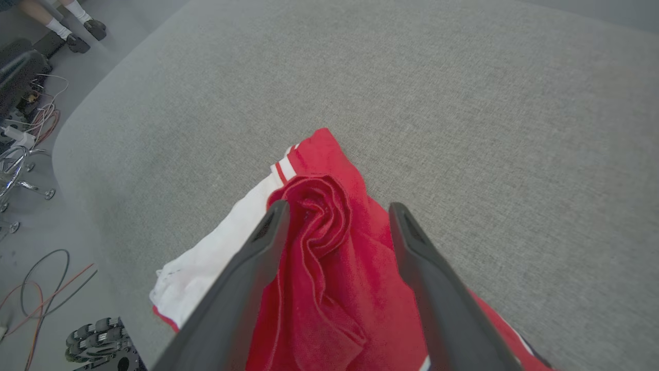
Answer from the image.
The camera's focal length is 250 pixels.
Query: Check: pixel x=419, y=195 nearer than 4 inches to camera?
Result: No.
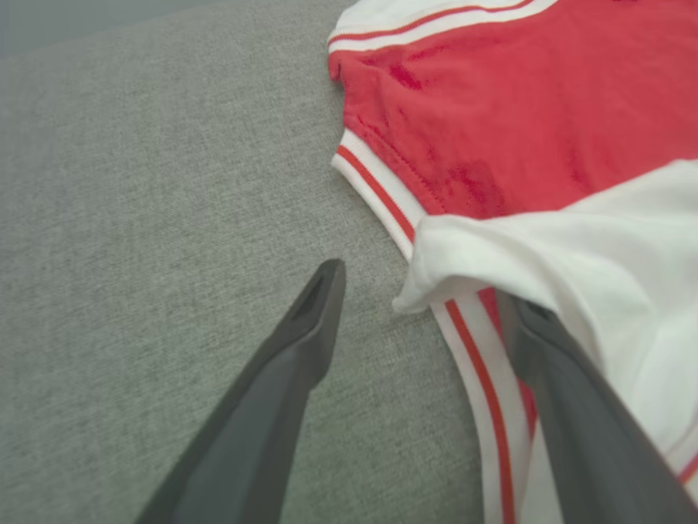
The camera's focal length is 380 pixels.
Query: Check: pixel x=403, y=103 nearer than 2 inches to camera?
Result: No.
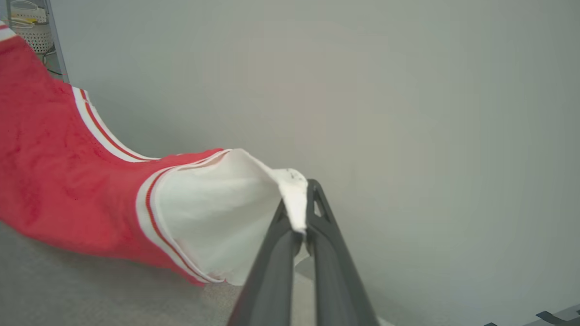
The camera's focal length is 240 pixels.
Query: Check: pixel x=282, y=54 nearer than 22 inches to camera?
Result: Yes.
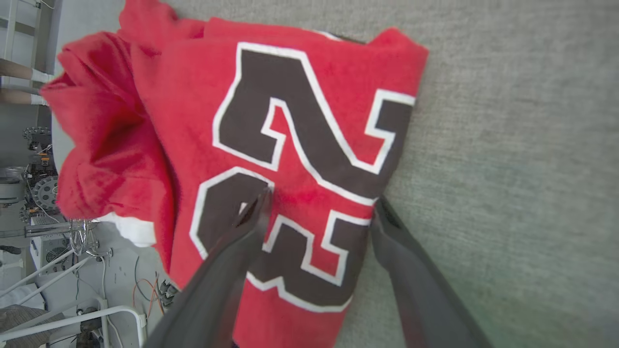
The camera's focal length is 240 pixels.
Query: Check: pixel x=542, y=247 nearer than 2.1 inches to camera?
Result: No.
